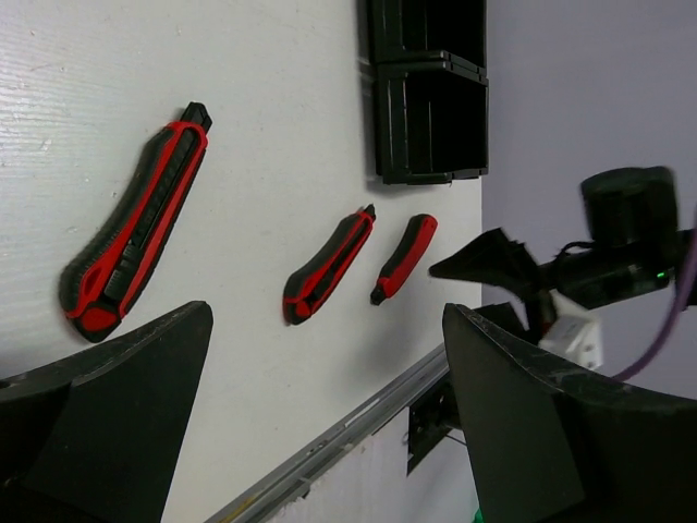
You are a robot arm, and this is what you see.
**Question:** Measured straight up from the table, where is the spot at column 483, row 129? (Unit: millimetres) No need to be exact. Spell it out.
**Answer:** Seventy-four millimetres.

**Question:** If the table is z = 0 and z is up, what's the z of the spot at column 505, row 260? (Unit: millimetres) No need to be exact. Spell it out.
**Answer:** One hundred forty-five millimetres.

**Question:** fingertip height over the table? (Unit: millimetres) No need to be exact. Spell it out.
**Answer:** One hundred sixty-eight millimetres.

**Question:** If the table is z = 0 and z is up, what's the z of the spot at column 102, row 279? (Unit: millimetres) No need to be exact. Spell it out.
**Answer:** Seventeen millimetres.

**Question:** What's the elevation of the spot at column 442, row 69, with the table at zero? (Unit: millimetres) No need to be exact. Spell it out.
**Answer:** Seventy-six millimetres.

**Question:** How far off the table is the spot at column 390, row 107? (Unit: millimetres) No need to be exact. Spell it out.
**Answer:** Thirty-two millimetres.

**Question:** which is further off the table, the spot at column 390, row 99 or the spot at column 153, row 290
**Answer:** The spot at column 390, row 99.

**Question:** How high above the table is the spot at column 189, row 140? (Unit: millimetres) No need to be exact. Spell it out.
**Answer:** Sixteen millimetres.

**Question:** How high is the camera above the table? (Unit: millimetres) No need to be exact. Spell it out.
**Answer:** Two hundred sixty millimetres.

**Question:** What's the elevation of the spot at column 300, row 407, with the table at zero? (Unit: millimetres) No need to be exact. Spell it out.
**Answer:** Zero millimetres.

